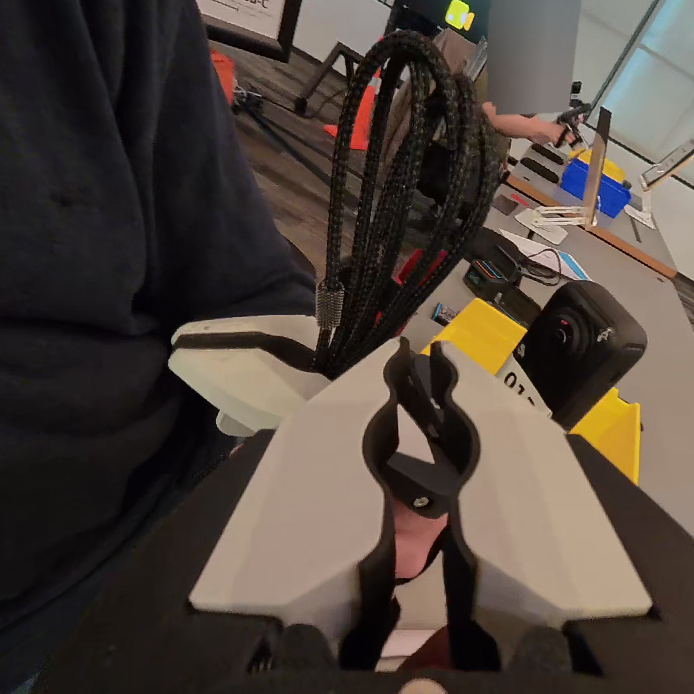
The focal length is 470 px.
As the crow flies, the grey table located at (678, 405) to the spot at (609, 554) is 106.5 centimetres.
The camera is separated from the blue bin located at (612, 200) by 188.0 centimetres.
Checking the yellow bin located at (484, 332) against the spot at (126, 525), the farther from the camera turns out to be the yellow bin located at (484, 332).
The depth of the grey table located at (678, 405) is 88.5 centimetres.
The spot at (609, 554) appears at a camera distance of 6.2 centimetres.
